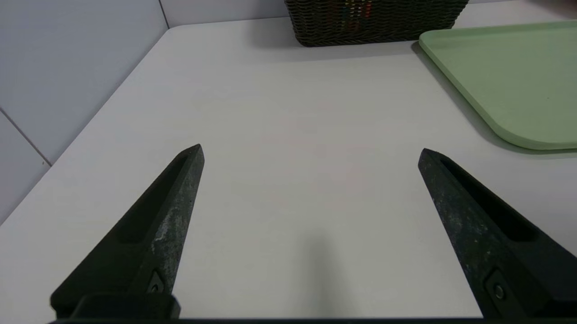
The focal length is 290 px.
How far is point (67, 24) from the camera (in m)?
0.32
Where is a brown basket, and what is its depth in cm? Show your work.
Position in the image: (331, 21)
Edges: (292, 23), (453, 23)
Apparent size = 453 - 292 = 161 px
Actual size: about 23.7 cm
Depth = focal length * actual size / apparent size = 290 * 23.7 / 161 = 42.7 cm
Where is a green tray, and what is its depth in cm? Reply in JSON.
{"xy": [507, 64], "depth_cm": 35.9}
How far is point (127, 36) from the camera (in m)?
0.43
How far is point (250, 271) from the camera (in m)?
0.19
